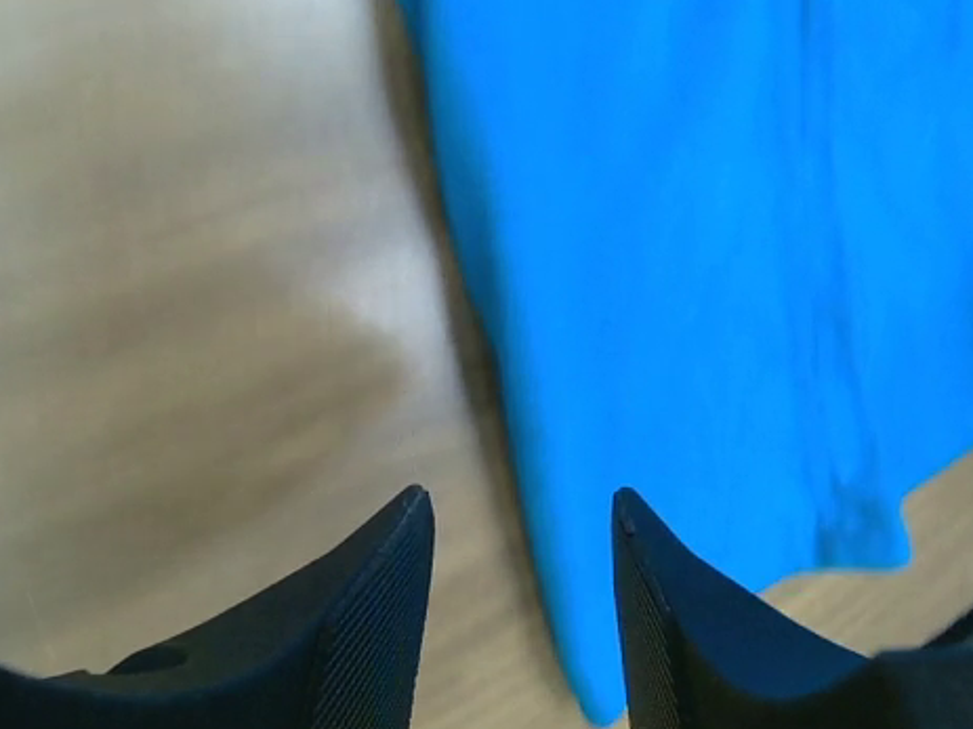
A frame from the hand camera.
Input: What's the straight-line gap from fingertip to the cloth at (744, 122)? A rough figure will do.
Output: About 120 millimeters straight-line.
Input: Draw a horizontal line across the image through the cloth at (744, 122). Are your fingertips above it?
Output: No.
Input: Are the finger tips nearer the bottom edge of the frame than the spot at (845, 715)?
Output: No.
